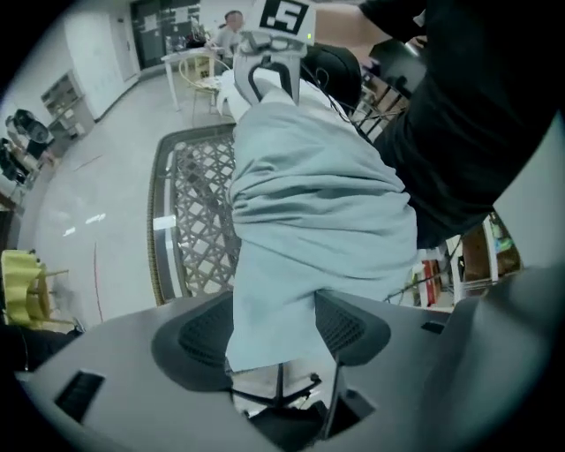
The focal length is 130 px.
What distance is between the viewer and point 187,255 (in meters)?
0.232

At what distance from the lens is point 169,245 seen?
0.737 feet

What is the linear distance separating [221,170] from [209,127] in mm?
193

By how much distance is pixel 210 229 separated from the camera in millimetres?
261

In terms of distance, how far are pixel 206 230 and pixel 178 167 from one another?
0.647ft

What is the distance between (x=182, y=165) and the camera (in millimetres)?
285

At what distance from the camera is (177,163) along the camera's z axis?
0.282 metres

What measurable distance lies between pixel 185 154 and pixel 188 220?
0.198 m

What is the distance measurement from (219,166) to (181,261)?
24.5 centimetres

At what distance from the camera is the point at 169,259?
0.218 m

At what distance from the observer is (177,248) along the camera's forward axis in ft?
0.751

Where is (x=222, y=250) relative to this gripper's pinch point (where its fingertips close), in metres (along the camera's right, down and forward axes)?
(-0.124, -0.004, 0.145)

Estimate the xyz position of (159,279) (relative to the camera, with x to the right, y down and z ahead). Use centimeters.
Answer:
(-23.3, 10.4, 19.6)

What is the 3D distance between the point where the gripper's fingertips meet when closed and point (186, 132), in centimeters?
49.5

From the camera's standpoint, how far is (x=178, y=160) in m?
0.286

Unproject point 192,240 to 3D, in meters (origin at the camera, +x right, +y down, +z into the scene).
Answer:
(-0.177, 0.030, 0.244)

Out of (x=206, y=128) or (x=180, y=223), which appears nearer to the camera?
(x=180, y=223)

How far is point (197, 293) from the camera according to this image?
0.215 meters

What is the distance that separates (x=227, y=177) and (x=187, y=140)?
196 millimetres

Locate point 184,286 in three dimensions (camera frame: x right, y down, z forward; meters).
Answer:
(-0.182, 0.117, 0.212)

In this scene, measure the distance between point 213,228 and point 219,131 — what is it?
1.047 ft

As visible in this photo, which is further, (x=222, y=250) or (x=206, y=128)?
(x=206, y=128)
